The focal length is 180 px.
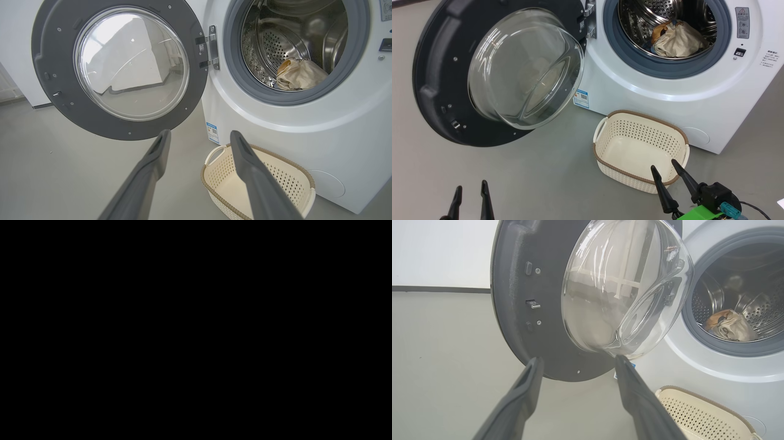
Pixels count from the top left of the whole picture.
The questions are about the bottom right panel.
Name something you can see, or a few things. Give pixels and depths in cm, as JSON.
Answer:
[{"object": "grey floor", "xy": [422, 366], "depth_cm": 67.9}, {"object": "washing machine door", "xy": [514, 292], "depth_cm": 23.6}, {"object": "basket", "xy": [702, 421], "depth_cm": 58.9}, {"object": "clothes", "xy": [731, 326], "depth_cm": 56.6}]

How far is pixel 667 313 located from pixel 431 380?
82.5cm

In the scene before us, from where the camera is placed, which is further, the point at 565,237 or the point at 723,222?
the point at 723,222

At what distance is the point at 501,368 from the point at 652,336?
24.97 inches

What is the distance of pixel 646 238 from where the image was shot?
0.958ft

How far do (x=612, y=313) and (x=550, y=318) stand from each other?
0.101m

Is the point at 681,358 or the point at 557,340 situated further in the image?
the point at 681,358

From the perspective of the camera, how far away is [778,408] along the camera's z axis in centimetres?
48.6

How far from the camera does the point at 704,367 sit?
1.872ft

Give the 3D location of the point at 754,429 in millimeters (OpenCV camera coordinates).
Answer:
(459, 277, 486)

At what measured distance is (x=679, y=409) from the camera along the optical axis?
0.616m

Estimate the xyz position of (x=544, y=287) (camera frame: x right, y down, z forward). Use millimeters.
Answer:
(-63, -61, 259)

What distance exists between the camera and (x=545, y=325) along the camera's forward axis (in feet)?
0.942

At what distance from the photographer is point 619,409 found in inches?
25.50

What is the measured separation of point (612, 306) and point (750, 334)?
0.562 m

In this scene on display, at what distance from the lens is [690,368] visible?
584mm

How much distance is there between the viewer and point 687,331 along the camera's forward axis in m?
0.564

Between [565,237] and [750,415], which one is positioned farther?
[750,415]
